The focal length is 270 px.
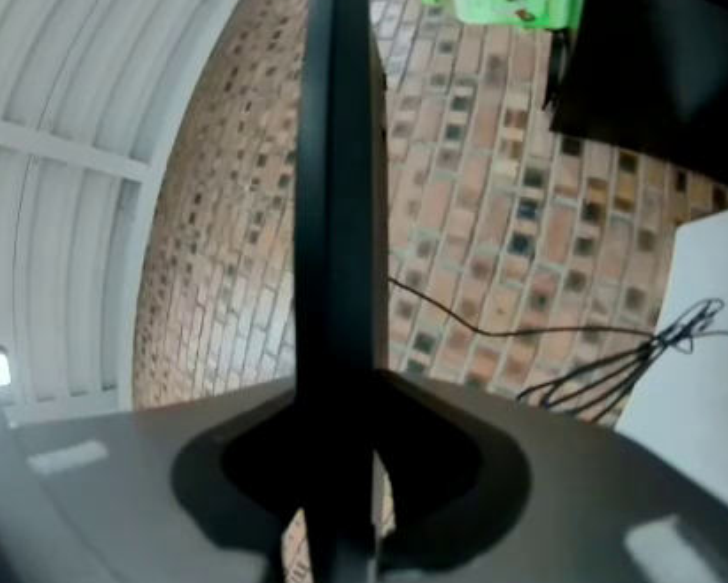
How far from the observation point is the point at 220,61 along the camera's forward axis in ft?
2.690

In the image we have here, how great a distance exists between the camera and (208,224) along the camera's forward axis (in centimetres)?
81.8

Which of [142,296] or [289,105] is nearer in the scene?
[289,105]

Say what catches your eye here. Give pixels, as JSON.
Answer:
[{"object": "thin black cable", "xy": [636, 358]}]

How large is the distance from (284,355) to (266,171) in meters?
0.525

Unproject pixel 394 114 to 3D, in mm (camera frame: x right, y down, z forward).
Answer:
(74, -409, 536)

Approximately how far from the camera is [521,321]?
0.464 m

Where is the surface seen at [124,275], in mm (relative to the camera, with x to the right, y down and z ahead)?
(-1303, -38, 1167)

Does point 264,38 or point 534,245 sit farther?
point 264,38

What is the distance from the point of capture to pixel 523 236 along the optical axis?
452mm

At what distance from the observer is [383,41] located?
0.529m

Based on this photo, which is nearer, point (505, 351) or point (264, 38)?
point (505, 351)

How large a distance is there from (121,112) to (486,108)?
1.783 meters

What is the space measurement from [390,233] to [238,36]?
1172 millimetres

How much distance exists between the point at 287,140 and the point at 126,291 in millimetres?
1241

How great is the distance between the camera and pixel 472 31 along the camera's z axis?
1.430ft

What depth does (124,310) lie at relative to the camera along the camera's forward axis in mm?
1167

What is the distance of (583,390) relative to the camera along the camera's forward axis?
0.420m
